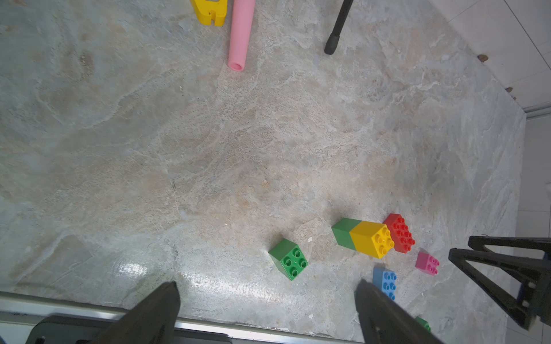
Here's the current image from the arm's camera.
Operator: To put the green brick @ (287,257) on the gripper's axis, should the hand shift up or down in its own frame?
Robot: Down.
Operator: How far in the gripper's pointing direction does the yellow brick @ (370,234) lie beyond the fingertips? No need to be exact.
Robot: 0.13 m.
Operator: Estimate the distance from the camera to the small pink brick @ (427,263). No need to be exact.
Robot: 0.37 m.
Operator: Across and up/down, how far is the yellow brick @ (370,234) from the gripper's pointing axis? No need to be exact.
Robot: 0.13 m right and 0.08 m down.
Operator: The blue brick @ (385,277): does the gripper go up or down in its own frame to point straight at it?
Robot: Down.
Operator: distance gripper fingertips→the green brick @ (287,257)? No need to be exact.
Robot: 0.15 m.
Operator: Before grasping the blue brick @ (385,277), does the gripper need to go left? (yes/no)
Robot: No.
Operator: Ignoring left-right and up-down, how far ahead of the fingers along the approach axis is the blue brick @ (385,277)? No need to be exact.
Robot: 0.16 m.
